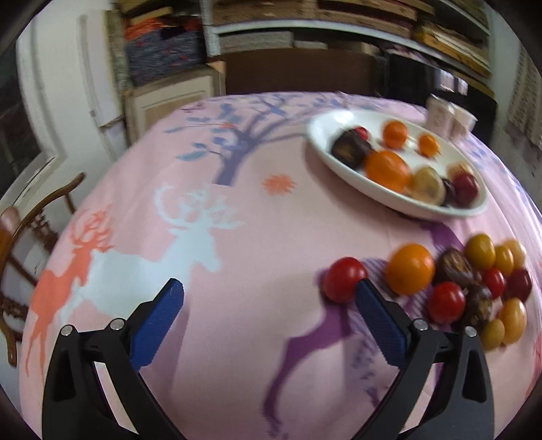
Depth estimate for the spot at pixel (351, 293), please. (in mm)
about 115 mm
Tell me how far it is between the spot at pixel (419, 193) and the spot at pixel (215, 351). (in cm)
about 20.7 cm
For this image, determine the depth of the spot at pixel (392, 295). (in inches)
about 4.9 in
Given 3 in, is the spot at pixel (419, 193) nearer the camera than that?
no
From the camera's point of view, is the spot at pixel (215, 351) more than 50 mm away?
yes
